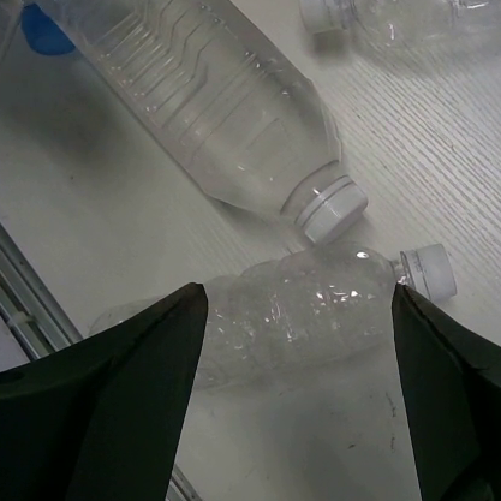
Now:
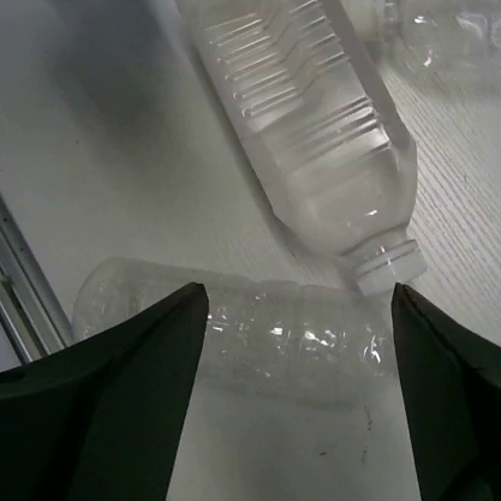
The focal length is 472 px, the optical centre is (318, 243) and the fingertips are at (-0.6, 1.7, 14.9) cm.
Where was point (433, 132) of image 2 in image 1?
[412, 107]
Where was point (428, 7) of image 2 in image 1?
out of view
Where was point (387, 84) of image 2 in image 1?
[353, 68]
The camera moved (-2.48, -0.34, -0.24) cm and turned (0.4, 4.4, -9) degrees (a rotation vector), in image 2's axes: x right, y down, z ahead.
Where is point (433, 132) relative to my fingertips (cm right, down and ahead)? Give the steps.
Same point in image 1: (412, 107)
Lens distortion: small
With the camera's turn undone = (412, 107) rotated by (-0.4, -4.4, 9) degrees = (394, 126)
Disparity in x = 394 - 433 = -39 px
Pixels from centre = 394 - 318 = 76 px
Depth = (focal length * move right - pixels from centre * move ahead) / disparity = (472 * (-2.48) - 76 * (-0.24)) / (-39) = (-1170.56 - (-18.24)) / (-39) = -1152.32 / (-39) = 29.5 cm
Right of the camera = (x - centre x) * depth / focal length = (433 - 318) * 29.5 / 472 = 7.2 cm
Down from the camera = (y - centre y) * depth / focal length = (132 - 243) * 29.5 / 472 = -6.9 cm
Offset = (right, down, depth) - fingertips = (7.2, -6.9, 29.5) - (-0.6, 1.7, 14.9) = (7.8, -8.6, 14.6) cm
Is that point where the fingertips would close? no
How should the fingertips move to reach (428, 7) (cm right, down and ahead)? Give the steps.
Same point in image 1: out of view, so can't triangulate
Depth ~ 29.8 cm
Right of the camera ~ 7.0 cm
Down from the camera ~ -15.1 cm
Offset = (right, down, depth) - fingertips = (7.0, -15.1, 29.8) - (-0.6, 1.7, 14.9) = (7.6, -16.8, 14.9) cm
Is that point where the fingertips would close? no
